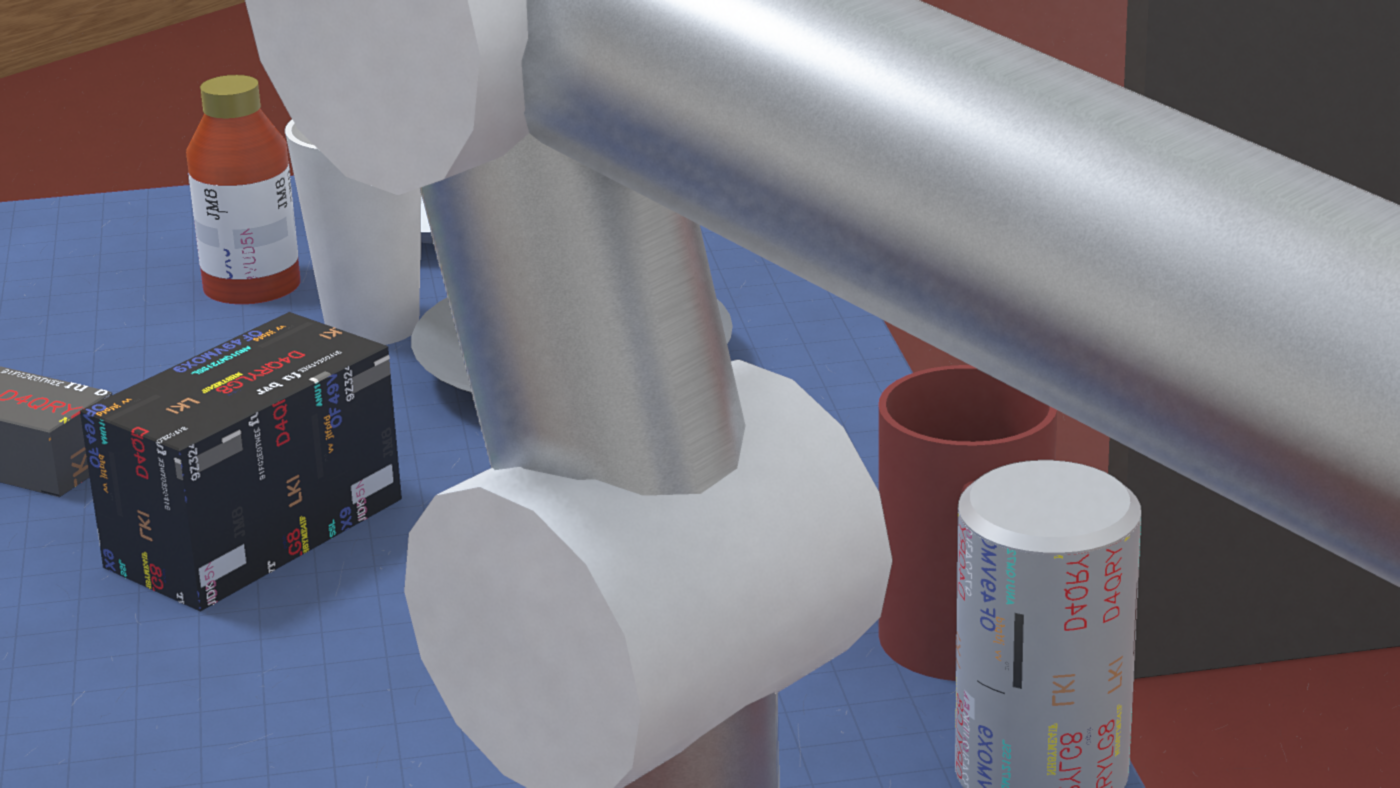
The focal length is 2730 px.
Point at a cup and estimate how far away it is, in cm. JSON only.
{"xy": [359, 246], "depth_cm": 137.9}
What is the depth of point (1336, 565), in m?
2.63
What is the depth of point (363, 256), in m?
1.38
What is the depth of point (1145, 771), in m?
2.52
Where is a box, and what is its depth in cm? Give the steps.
Position in the image: (242, 458)
Edge pixels: (97, 531), (391, 392)
Apparent span = √((391 − 97)² + (531 − 392)²) = 325 px
Physical span ≈ 14.3 cm
Depth = focal length × physical span ÷ apparent span = 2730 × 14.3 ÷ 325 = 120.1 cm
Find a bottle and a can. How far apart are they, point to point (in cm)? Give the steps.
Bottle: pixel (241, 197), depth ≈ 143.5 cm
Can: pixel (1046, 627), depth ≈ 97.7 cm
Gap across the image ≈ 41.1 cm
Depth gap = 143.5 − 97.7 = 45.8 cm
Total distance = √(gap across the image² + depth gap²) = √(41.1² + 45.8²) = 61.5 cm
